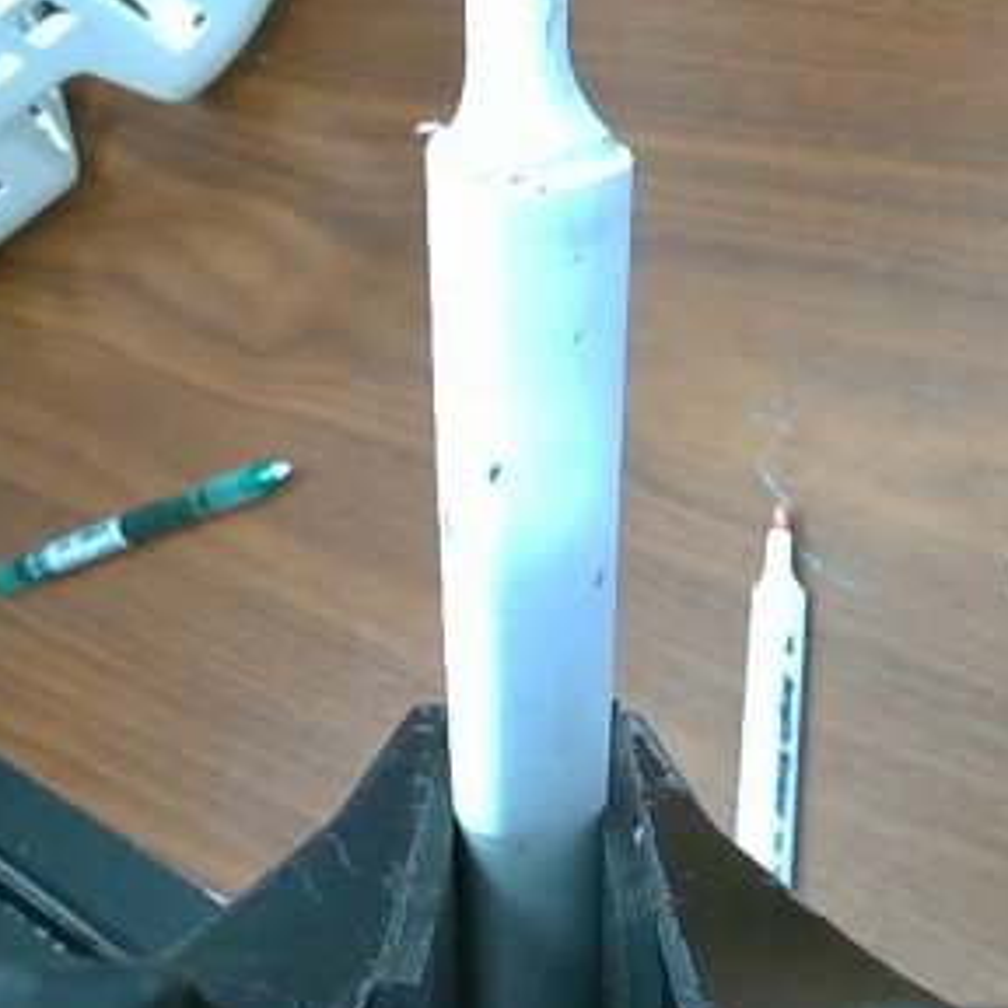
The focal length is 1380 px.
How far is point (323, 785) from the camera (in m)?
0.379
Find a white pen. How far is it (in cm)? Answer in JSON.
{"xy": [530, 183], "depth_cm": 7.9}
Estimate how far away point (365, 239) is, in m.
0.404
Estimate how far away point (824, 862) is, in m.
0.313
